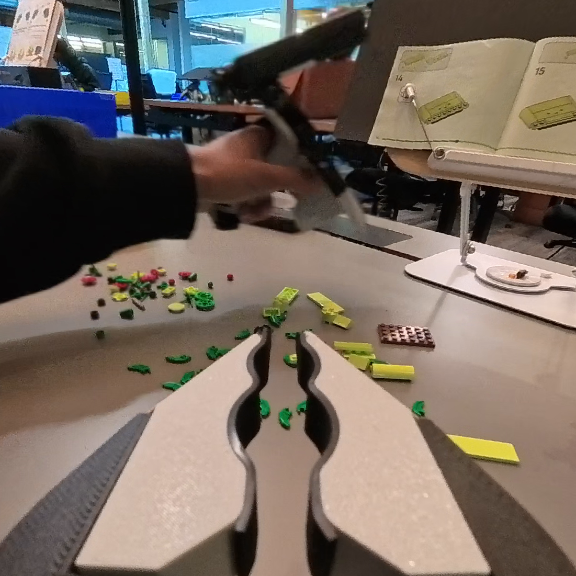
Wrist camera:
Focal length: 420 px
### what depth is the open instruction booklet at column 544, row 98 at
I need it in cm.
43 cm

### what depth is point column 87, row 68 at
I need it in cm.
413 cm

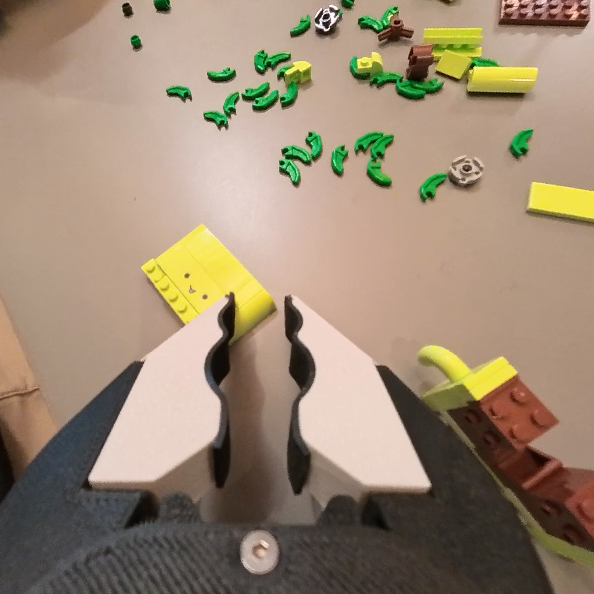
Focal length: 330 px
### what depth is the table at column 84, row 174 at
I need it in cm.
20 cm

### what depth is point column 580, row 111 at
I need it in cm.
21 cm

